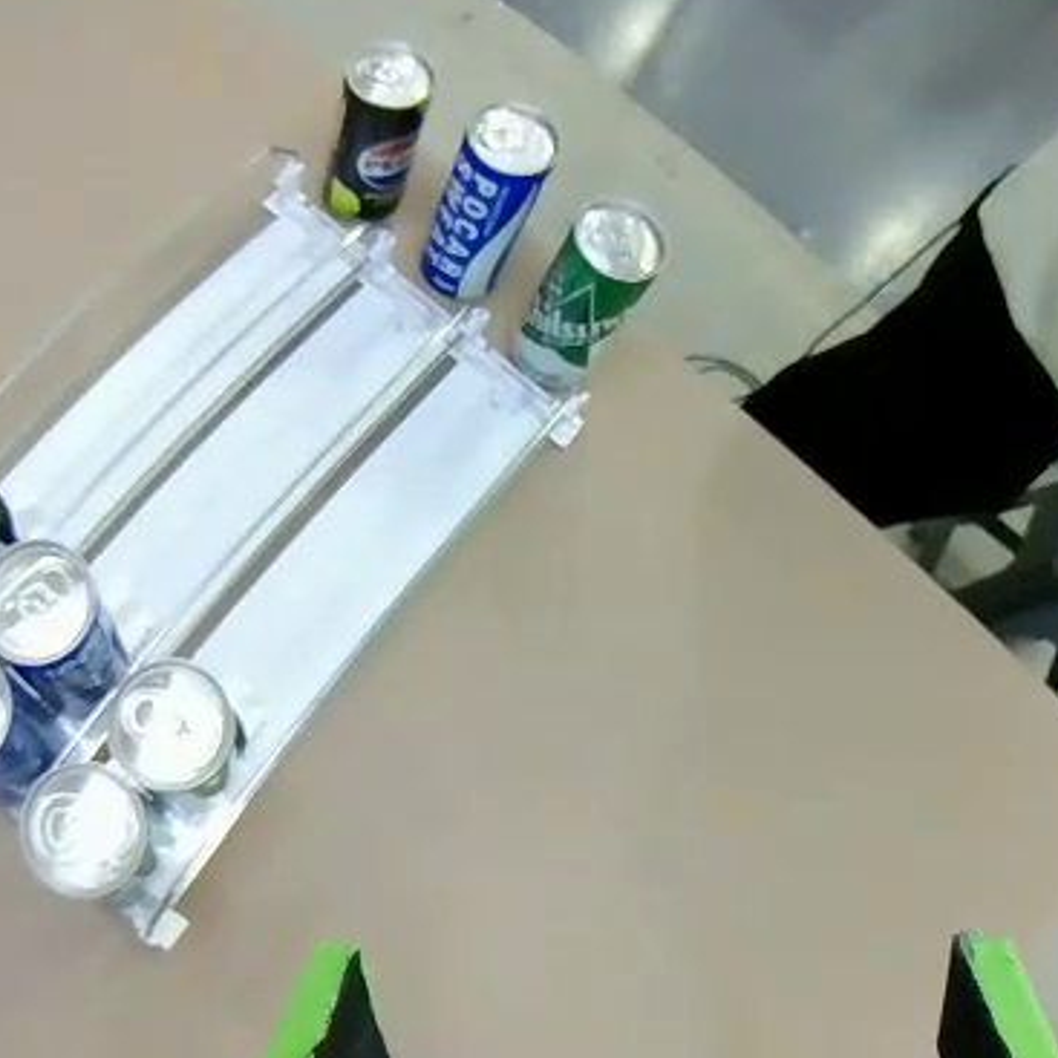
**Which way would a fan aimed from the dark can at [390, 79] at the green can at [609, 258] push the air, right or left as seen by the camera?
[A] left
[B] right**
[B]

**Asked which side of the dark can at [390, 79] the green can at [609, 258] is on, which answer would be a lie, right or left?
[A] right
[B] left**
[B]

